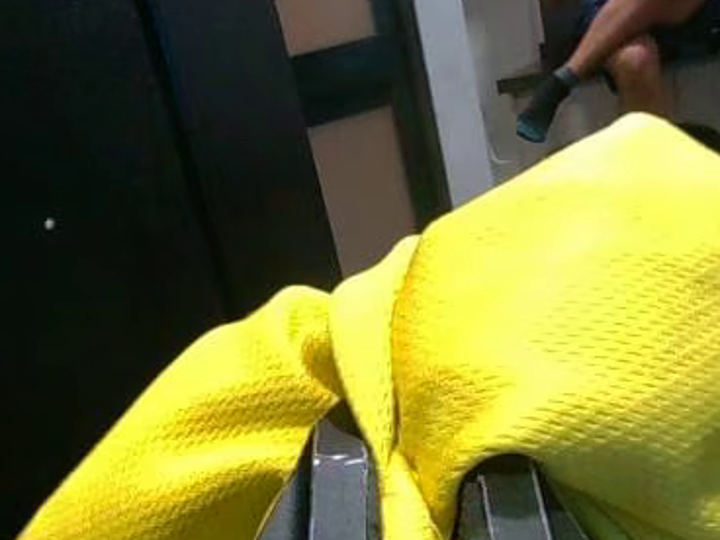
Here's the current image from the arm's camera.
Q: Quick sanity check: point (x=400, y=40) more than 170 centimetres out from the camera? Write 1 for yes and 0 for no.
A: 0
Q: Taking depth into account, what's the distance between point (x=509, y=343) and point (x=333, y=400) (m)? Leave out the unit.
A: 0.025
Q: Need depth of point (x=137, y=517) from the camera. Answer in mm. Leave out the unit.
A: 97
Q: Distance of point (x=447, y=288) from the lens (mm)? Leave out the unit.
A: 98
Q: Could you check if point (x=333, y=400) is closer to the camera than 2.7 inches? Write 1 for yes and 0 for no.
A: 0
